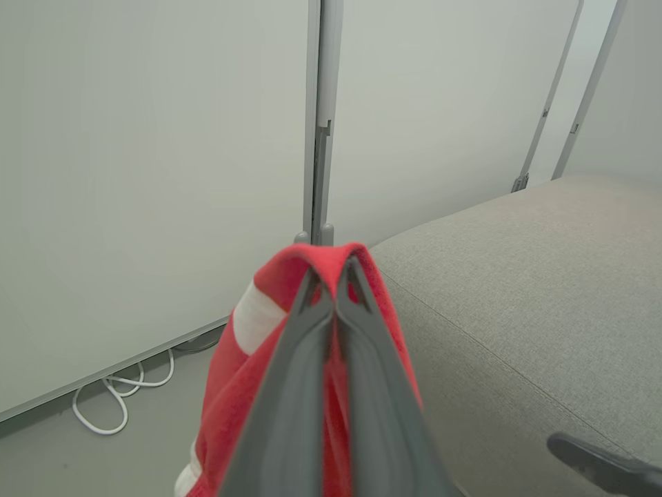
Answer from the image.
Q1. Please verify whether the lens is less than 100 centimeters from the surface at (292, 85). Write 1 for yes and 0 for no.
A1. 1

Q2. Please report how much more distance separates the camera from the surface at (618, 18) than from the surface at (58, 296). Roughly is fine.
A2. 44 centimeters

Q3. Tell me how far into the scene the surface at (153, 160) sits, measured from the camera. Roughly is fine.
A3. 55 centimeters

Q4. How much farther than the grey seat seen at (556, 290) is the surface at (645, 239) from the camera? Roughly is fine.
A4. 13 centimeters

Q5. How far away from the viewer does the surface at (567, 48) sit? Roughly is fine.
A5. 115 centimeters

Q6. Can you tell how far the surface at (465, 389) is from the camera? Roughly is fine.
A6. 42 centimeters

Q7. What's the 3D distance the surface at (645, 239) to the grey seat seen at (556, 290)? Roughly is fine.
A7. 31 centimeters

